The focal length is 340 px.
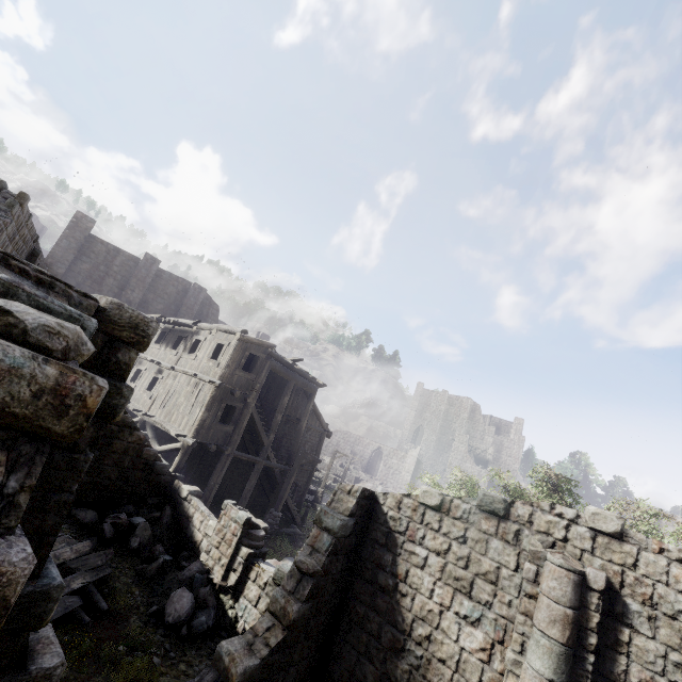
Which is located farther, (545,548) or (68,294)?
(545,548)

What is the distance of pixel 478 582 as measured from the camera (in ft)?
25.6

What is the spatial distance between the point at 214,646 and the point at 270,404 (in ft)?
44.0

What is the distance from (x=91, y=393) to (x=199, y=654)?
10.2 m

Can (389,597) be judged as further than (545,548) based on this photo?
Yes

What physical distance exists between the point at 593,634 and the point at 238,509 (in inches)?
393

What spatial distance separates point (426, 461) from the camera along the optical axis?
59375 mm

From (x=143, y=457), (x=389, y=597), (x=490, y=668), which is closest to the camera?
(x=490, y=668)

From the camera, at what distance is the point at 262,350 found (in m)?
18.5

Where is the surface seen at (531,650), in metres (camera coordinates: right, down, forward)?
(3.66, 5.95, 6.56)

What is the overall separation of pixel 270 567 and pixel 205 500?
6764 millimetres

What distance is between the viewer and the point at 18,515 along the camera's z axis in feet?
6.94

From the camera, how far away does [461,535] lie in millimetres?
8367

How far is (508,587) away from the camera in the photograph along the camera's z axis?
7.49m

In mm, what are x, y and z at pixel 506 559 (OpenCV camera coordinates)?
(3751, 4957, 7719)

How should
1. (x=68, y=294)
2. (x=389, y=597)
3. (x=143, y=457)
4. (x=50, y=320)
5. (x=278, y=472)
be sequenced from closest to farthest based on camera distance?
(x=50, y=320) → (x=68, y=294) → (x=389, y=597) → (x=143, y=457) → (x=278, y=472)

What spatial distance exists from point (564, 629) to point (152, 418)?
1823 cm

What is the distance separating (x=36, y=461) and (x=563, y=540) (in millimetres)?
9210

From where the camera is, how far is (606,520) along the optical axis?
23.2 feet

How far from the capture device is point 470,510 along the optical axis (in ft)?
27.9

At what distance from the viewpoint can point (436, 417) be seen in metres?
65.1

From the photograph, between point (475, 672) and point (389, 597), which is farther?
point (389, 597)

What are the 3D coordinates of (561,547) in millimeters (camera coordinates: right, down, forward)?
(4734, 4436, 7336)
